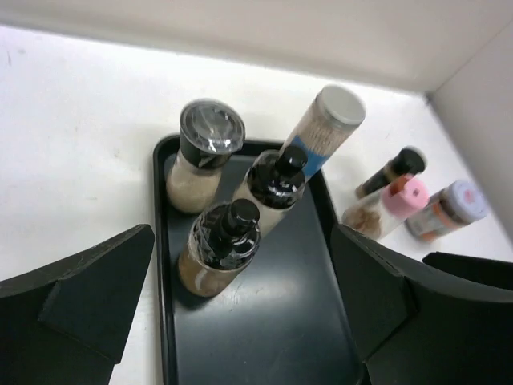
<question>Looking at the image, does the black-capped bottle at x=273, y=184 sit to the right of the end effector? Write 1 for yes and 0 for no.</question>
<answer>1</answer>
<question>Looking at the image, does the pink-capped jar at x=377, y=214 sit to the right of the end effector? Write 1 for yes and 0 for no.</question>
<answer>1</answer>
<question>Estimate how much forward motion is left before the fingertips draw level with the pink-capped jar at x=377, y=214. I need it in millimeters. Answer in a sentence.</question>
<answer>Along the gripper's pointing direction, the pink-capped jar at x=377, y=214 lies ahead of the fingertips by 160mm.</answer>
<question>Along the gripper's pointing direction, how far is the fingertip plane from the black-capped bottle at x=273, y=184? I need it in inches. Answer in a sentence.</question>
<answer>In the pointing direction, the distance still to close between the jaws and the black-capped bottle at x=273, y=184 is 4.8in.</answer>
